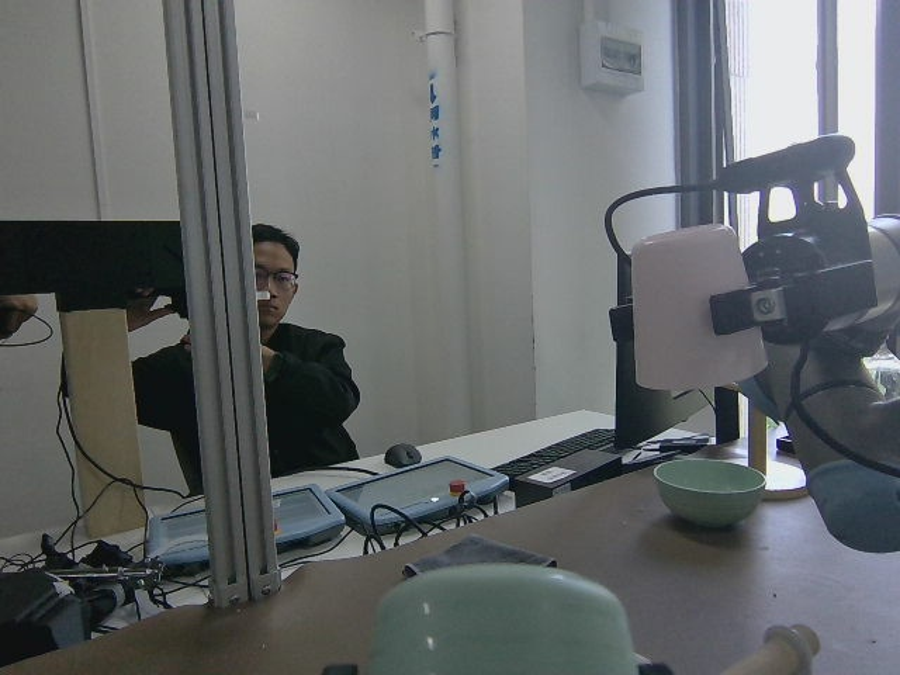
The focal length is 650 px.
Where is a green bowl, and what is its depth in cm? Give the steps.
Location: (713, 492)
Edges: (660, 492), (762, 492)
Apparent size = 762 - 660 = 102 px
Physical size ≈ 11.8 cm
Depth = focal length * physical size / apparent size = 650 * 11.8 / 102 = 75.2 cm
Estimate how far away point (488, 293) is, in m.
2.687
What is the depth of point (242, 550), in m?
0.664
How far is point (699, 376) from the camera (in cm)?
34.4
